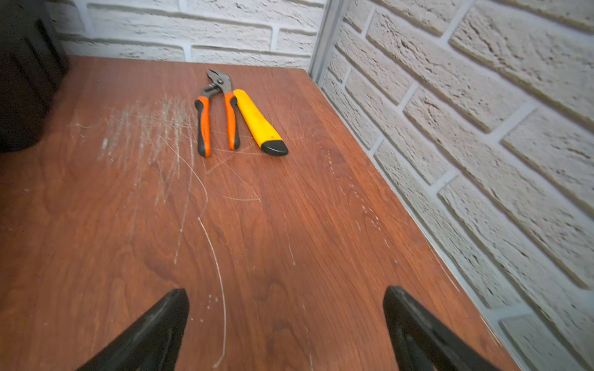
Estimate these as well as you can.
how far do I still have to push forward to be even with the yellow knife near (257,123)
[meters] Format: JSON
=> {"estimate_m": 0.240}
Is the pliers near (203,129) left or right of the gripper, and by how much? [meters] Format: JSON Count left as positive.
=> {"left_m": 0.110}
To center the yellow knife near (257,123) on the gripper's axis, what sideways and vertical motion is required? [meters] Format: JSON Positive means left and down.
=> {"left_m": 0.049, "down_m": -0.026}
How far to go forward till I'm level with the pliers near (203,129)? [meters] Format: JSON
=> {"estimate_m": 0.199}
